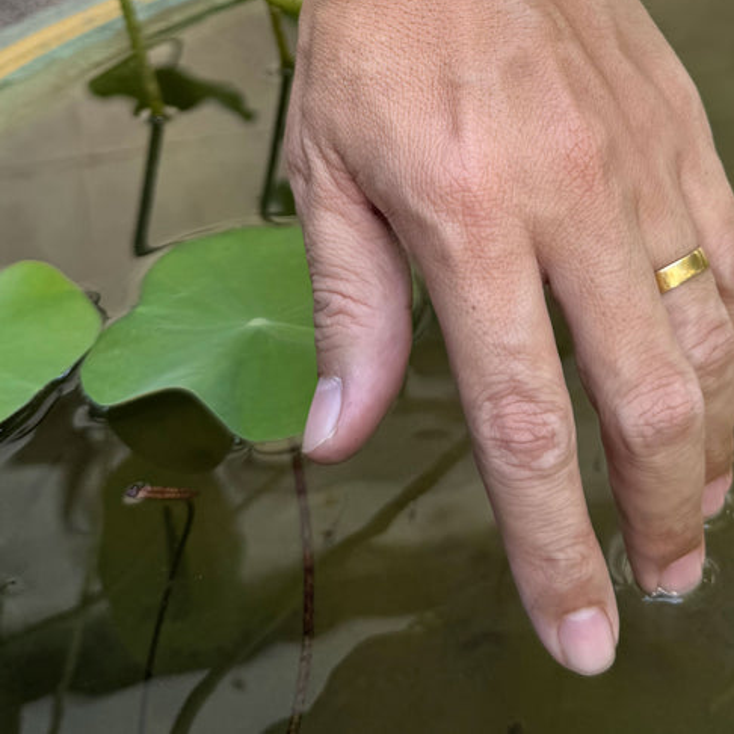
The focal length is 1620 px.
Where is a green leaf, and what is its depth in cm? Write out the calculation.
Pixel: (221, 333)
Endpoints: (82, 378), (311, 302)
Size in the image = √((311 − 82)² + (378 − 302)²) = 241 px
Actual size ≈ 6.2 cm
Depth = focal length × actual size ÷ size in the image = 1620 × 6.2 ÷ 241 = 41.7 cm
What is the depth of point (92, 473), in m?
0.385
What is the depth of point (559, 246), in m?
0.347
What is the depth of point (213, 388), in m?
0.398
